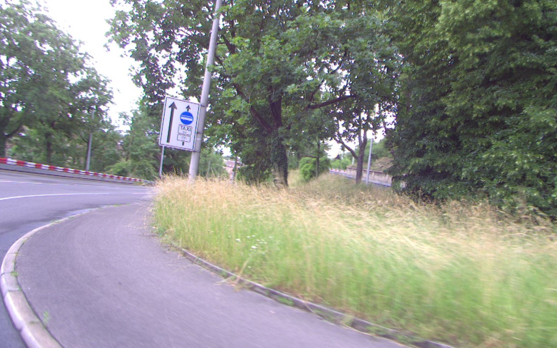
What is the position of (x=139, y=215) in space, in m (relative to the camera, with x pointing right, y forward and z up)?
(-4.58, 13.08, -1.35)

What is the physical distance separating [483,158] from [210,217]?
894 cm

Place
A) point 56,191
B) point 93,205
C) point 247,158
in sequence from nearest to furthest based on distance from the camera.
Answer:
1. point 93,205
2. point 56,191
3. point 247,158

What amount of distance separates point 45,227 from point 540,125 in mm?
11970

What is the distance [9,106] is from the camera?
3106 cm

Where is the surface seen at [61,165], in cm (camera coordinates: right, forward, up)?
(-2182, 4088, 71)

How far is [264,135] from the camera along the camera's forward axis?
24.1 metres

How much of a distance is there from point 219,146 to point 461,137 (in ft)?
73.0

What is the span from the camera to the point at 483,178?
1069 cm

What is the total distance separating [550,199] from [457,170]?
385cm

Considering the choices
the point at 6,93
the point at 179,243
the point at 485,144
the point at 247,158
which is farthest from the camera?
the point at 6,93

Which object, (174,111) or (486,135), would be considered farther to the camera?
(174,111)

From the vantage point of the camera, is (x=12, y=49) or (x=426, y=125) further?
(x=12, y=49)

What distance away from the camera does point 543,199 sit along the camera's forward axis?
29.9 ft

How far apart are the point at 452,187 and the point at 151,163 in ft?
234

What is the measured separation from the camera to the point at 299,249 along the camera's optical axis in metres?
5.27

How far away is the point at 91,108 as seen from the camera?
4039 centimetres

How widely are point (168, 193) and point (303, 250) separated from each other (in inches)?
208

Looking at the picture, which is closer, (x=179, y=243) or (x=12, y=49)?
(x=179, y=243)

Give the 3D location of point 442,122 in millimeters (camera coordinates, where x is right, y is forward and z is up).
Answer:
(5666, 12771, 1713)

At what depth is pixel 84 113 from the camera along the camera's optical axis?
4848 centimetres

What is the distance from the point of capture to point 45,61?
111ft

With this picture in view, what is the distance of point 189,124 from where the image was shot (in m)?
14.7
